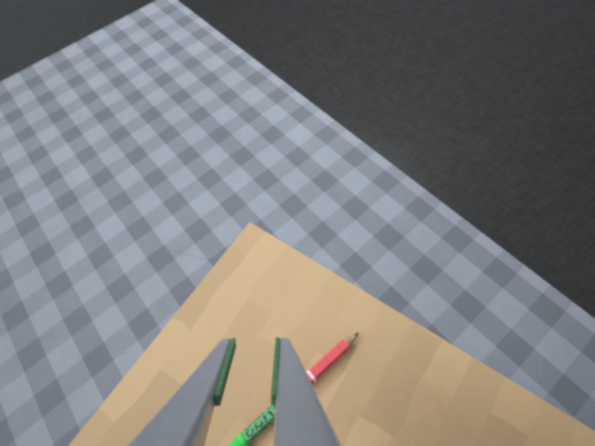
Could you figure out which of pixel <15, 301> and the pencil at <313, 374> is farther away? pixel <15, 301>
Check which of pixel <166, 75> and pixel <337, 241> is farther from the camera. pixel <166, 75>
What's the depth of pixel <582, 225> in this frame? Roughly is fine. 93 centimetres
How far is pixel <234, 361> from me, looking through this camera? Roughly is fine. 26 centimetres
